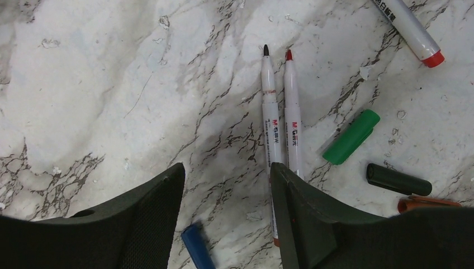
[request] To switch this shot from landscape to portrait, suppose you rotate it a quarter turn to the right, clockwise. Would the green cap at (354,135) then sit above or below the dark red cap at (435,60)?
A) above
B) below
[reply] A) above
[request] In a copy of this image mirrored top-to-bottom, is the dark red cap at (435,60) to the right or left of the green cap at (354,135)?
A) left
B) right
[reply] B) right
